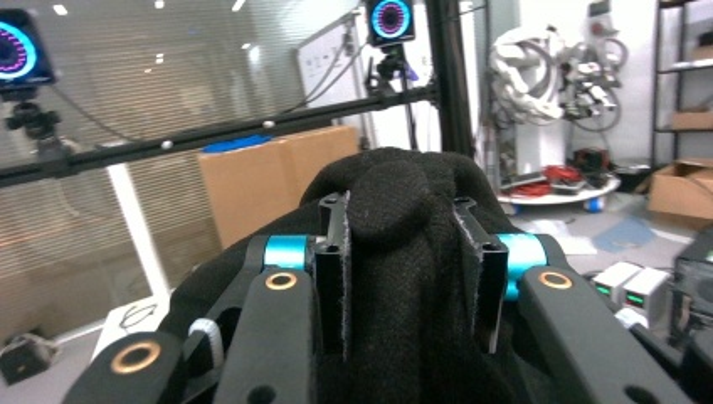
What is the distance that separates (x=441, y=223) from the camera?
9.4 cm

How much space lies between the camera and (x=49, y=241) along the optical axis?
1.682 meters

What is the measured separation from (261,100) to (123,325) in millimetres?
1400

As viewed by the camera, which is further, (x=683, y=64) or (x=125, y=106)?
(x=683, y=64)

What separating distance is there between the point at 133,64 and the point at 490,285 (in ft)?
7.339

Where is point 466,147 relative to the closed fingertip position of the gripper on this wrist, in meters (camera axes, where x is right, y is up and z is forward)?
(0.351, 0.183, 1.081)

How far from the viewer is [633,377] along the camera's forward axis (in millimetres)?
49

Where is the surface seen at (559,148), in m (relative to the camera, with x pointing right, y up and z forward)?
(1.534, 0.396, 2.753)

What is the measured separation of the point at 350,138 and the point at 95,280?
1443mm

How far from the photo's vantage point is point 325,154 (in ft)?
5.598

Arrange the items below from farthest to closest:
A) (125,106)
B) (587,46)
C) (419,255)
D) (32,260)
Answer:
(587,46)
(125,106)
(32,260)
(419,255)

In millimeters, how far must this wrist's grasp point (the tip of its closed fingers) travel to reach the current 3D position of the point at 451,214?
22

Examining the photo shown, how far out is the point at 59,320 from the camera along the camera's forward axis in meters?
1.756

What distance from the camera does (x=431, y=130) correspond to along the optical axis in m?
1.339

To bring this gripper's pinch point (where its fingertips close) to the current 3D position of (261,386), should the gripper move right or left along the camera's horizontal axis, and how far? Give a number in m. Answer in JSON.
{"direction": "left", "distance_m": 0.022}

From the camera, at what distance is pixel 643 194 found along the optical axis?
2583 millimetres

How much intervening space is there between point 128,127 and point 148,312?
0.946 m

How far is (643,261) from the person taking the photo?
70.78 inches

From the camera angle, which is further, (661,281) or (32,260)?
(32,260)

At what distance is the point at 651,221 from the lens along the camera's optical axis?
2.188 m

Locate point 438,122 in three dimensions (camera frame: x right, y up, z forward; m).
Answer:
(0.292, 0.284, 1.310)

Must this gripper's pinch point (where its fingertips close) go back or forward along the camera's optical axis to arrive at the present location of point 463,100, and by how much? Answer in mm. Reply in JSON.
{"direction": "forward", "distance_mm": 1044}

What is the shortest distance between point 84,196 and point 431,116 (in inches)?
64.29

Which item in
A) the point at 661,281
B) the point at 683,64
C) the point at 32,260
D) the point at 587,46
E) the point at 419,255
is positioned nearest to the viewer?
the point at 419,255

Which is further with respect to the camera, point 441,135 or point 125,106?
point 125,106

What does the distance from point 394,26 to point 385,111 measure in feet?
2.645

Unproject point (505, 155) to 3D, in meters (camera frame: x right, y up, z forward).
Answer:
(1.151, 0.352, 2.821)
